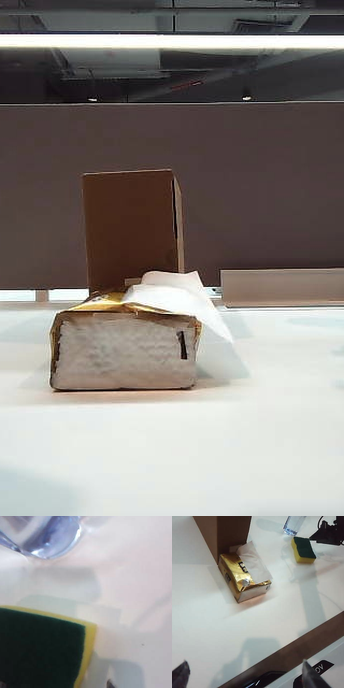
Query: lateral offset of the sponge @ [32, 661] from the gripper fingers?
Result: 1.9 centimeters to the left
Query: If the gripper moves 2 centimeters in the direction it points, is it still short of the sponge @ [32, 661], or not?
1: No
2: Yes
Result: 2
